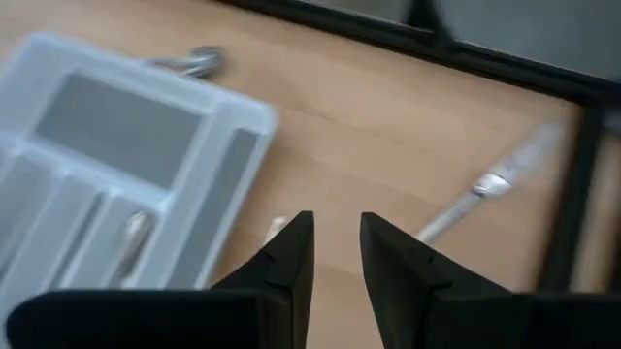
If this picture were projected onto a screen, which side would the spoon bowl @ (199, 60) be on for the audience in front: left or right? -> Left.
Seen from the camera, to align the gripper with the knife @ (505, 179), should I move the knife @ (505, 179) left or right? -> Left.
